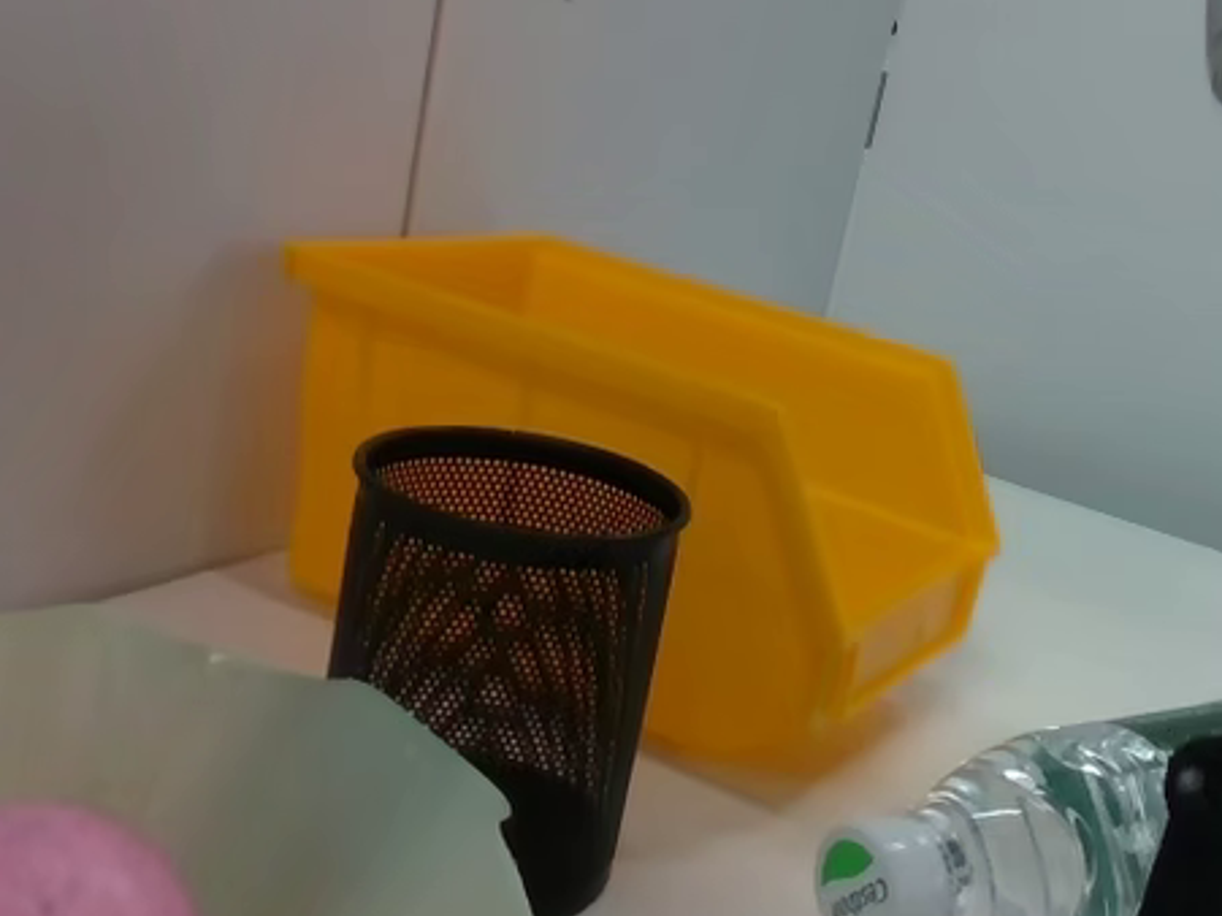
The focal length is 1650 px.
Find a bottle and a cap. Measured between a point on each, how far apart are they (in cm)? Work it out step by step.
Bottle: pixel (1022, 860), depth: about 41.0 cm
Cap: pixel (884, 895), depth: about 39.0 cm
Gap across the image: about 3.5 cm
Depth gap = 41.0 - 39.0 = 2.0 cm
Total distance = sqrt(gap across the image^2 + depth gap^2) = sqrt(3.5^2 + 2.0^2) = 4.0 cm
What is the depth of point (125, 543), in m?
0.53
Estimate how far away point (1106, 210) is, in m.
0.94
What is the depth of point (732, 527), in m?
0.48
